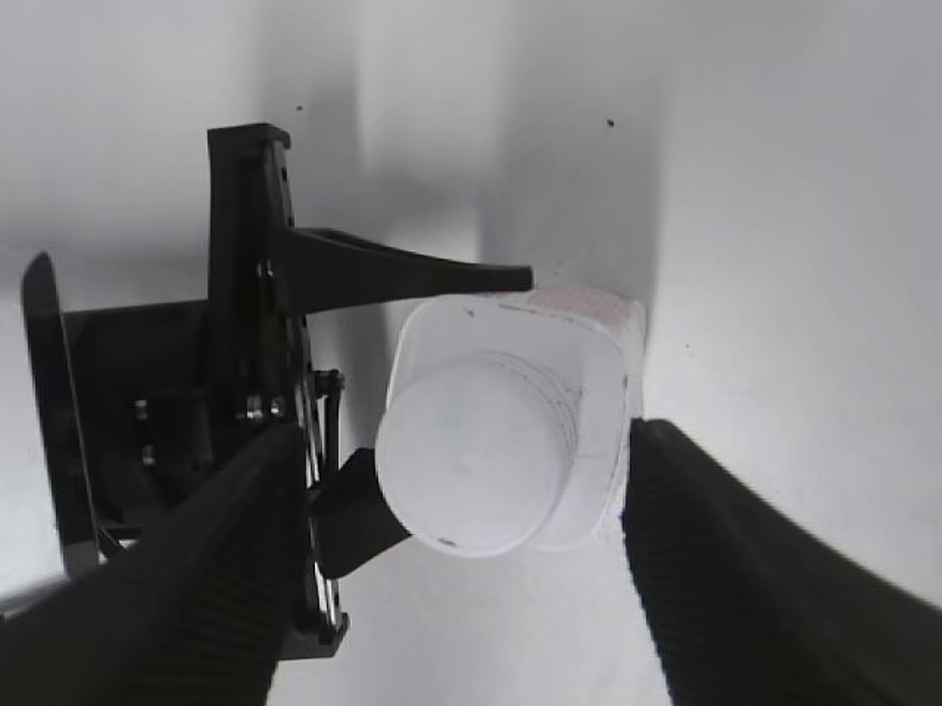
Prompt: How much does the wrist need to advance for the fingertips to be even with the cap at column 474, row 461? A rough figure will do.
Response: 2 centimeters.

